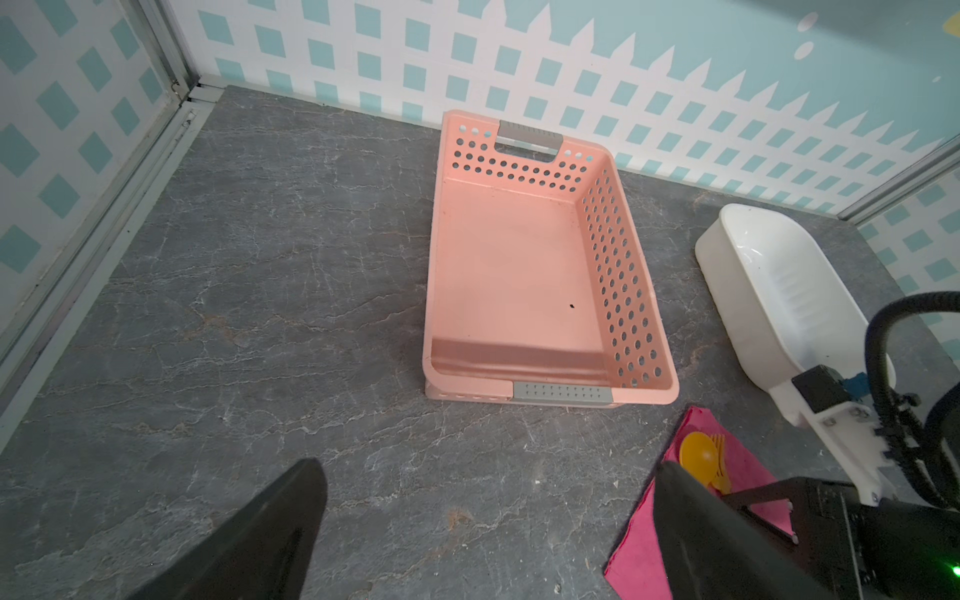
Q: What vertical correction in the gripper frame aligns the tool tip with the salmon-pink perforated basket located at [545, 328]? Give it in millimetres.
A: down: 111 mm
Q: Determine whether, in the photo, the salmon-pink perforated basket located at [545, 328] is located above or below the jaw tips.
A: above
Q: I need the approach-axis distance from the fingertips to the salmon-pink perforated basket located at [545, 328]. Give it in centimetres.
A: 24.7 cm
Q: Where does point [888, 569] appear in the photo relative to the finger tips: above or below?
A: below
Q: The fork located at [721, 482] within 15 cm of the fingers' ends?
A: nope
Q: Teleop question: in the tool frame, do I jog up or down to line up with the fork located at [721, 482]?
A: down
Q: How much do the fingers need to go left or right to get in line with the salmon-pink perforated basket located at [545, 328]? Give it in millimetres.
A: right: 68 mm
